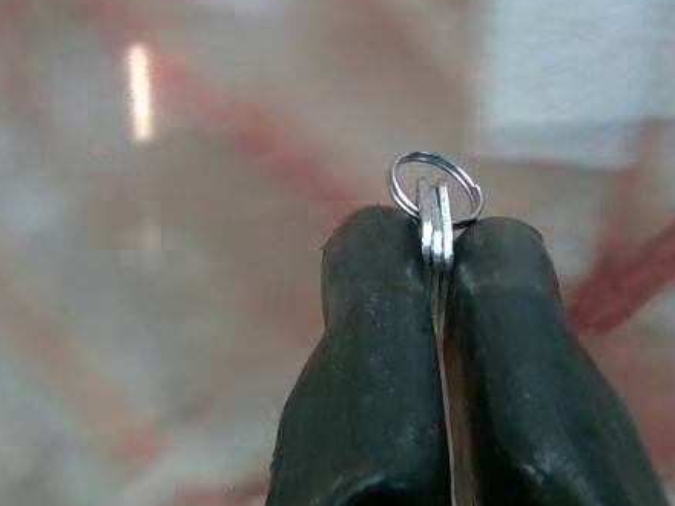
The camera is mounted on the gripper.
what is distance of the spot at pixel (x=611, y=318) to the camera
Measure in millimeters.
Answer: 147 mm.
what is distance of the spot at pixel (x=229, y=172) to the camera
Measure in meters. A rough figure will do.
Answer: The depth is 0.16 m.
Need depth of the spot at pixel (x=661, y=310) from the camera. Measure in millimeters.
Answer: Roughly 143 mm.
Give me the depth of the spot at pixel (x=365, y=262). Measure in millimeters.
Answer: 80 mm from the camera.
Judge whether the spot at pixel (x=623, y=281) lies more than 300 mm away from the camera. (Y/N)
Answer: N.
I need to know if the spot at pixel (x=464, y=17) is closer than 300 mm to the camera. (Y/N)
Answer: Y.
